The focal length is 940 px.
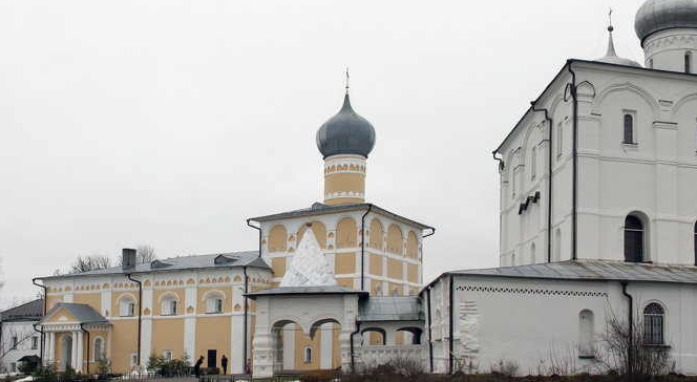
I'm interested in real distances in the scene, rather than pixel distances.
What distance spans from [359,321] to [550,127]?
8409 mm

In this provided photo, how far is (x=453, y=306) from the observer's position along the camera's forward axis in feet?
76.6

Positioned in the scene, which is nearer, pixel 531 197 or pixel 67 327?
pixel 531 197

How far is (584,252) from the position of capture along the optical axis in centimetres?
2619

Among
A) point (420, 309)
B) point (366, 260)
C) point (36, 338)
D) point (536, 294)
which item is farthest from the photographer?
point (36, 338)

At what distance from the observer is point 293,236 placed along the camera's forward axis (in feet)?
135

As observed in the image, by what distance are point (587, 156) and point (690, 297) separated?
15.8 ft

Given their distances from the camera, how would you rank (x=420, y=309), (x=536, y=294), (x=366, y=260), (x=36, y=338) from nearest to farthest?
(x=536, y=294)
(x=420, y=309)
(x=366, y=260)
(x=36, y=338)

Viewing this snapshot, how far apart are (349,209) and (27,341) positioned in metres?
22.0

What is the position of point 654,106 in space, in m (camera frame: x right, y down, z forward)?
(9.05, -2.49, 27.38)

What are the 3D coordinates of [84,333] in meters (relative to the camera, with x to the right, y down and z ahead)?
(-11.95, 6.44, 43.59)

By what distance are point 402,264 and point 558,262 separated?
16.5 metres

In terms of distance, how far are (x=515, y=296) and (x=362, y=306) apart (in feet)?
25.8

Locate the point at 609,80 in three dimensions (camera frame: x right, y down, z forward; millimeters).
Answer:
(7595, -3219, 26979)

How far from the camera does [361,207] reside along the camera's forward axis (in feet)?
129

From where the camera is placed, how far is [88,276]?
147 ft

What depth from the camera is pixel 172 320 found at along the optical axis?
42.1 m

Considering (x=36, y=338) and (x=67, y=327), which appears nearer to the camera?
(x=67, y=327)

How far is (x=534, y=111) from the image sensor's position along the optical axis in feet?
98.6

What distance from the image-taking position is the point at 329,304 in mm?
30544

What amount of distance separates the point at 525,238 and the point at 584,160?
5.13m

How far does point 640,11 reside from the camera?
30.1m

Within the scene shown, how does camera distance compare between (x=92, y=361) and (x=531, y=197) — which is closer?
(x=531, y=197)
